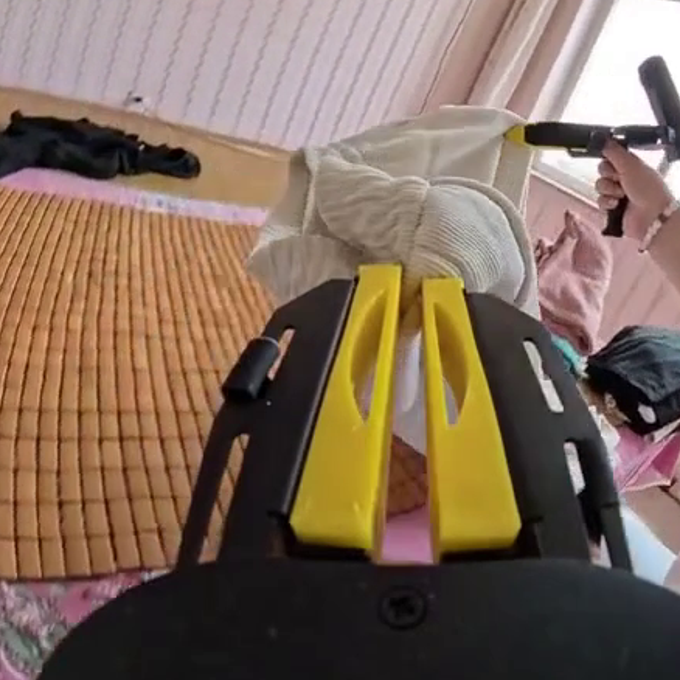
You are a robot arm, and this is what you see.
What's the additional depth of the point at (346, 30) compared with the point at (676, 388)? 1.08 metres.
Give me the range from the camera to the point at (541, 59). 2.41 metres.
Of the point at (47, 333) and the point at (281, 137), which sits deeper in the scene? The point at (281, 137).
